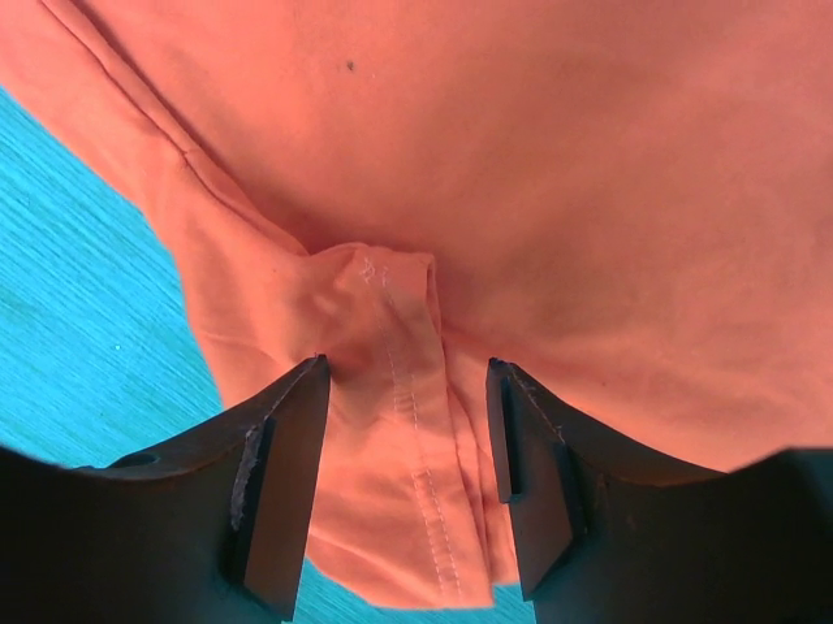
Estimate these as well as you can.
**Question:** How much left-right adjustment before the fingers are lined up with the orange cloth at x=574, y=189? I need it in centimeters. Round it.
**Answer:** 5 to the right

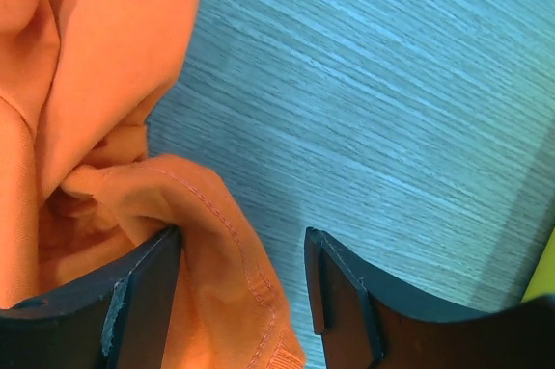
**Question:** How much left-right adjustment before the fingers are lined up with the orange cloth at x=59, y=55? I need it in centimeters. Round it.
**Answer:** 6 to the left

